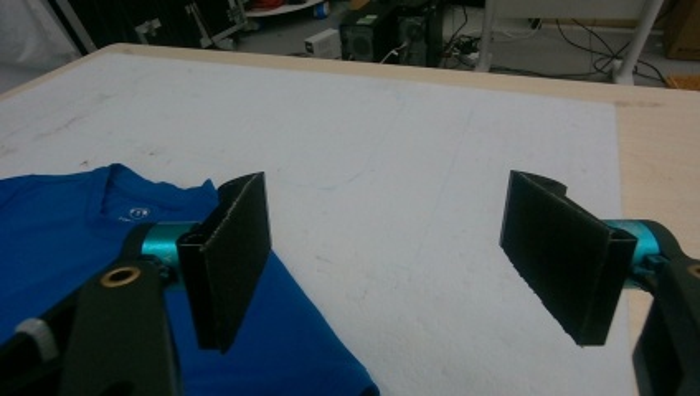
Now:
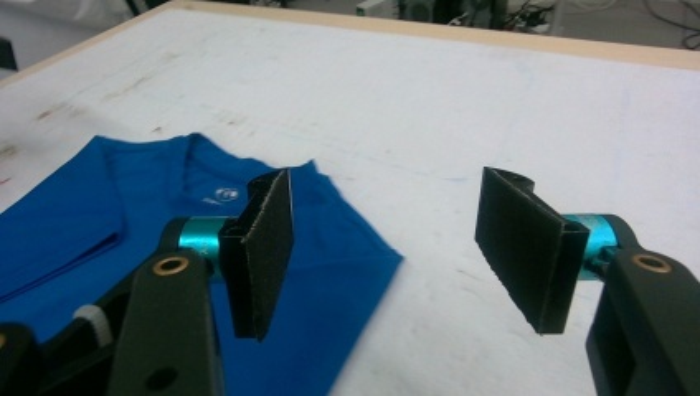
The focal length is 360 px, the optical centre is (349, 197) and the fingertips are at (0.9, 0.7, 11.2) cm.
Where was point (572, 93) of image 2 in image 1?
[431, 115]
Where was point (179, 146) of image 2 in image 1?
[100, 175]
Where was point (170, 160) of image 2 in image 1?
[92, 188]
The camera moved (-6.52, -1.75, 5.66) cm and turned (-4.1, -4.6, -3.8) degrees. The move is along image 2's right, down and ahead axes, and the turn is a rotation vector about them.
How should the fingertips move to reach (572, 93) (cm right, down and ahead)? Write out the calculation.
Same point in image 1: (431, 115)
Lens distortion: small
Without the rotation = (431, 115) rotated by (4.1, 4.6, 3.8) degrees = (470, 92)
Parallax in x = 470 - 572 = -102 px
Pixels from centre = 470 - 349 = 121 px
Depth = (focal length * move right - pixels from centre * move ahead) / parallax = (360 * (-6.52) - 121 * 5.66) / (-102) = (-2347.2 - 684.86) / (-102) = -3032.06 / (-102) = 29.7 cm
Right of the camera ~ 18.5 cm
Down from the camera ~ -8.7 cm
Offset = (right, down, depth) - fingertips = (18.5, -8.7, 29.7) - (0.9, 0.7, 11.2) = (17.6, -9.4, 18.5) cm
Is that point where the fingertips would close? no
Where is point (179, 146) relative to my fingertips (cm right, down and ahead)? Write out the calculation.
Same point in image 1: (100, 175)
Lens distortion: small
Without the rotation = (100, 175) rotated by (4.1, 4.6, 3.8) degrees = (141, 136)
Parallax in x = 141 - 179 = -38 px
Pixels from centre = 141 - 349 = -208 px
Depth = (focal length * move right - pixels from centre * move ahead) / parallax = (360 * (-6.52) - (-208) * 5.66) / (-38) = (-2347.2 - (-1177.28)) / (-38) = -1169.92 / (-38) = 30.8 cm
Right of the camera ~ -14.7 cm
Down from the camera ~ -4.4 cm
Offset = (right, down, depth) - fingertips = (-14.7, -4.4, 30.8) - (0.9, 0.7, 11.2) = (-15.6, -5.1, 19.6) cm
Is that point where the fingertips would close? no
